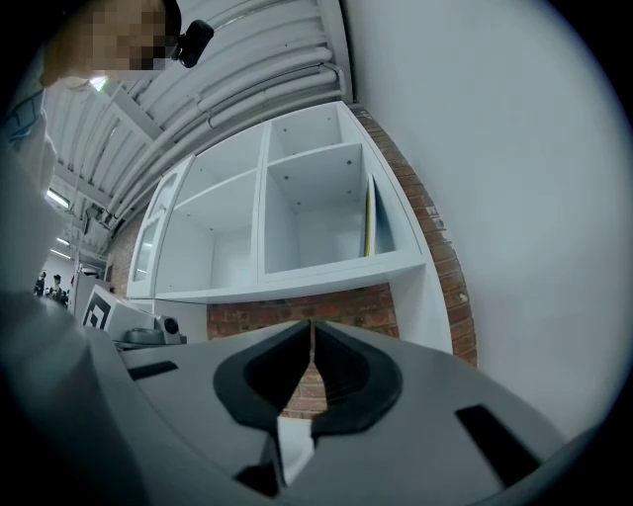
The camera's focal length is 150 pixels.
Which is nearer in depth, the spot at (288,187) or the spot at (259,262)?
the spot at (259,262)
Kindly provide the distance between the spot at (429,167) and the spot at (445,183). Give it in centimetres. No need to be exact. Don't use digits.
eleven centimetres
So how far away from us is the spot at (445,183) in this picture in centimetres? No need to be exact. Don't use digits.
forty-three centimetres
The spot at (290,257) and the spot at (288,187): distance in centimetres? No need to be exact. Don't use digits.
twenty-two centimetres
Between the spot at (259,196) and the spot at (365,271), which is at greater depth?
the spot at (259,196)
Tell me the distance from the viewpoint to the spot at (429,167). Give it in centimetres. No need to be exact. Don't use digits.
forty-nine centimetres
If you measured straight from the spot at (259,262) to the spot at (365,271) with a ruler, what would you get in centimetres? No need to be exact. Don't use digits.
nineteen centimetres
